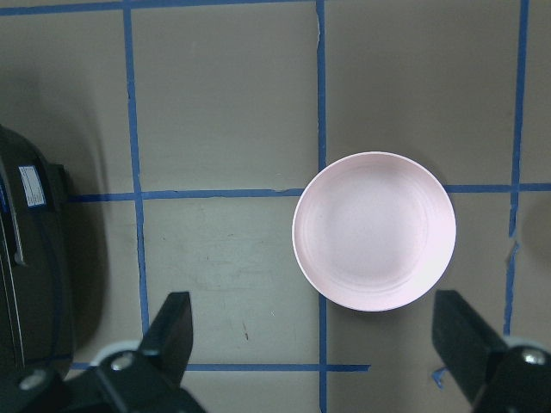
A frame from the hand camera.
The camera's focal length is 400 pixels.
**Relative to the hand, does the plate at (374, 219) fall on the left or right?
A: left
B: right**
B

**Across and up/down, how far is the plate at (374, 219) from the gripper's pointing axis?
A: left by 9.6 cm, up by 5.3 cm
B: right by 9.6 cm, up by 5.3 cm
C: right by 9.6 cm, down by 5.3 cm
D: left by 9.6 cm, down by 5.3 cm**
C

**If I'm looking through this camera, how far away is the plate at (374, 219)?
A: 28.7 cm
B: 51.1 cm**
B

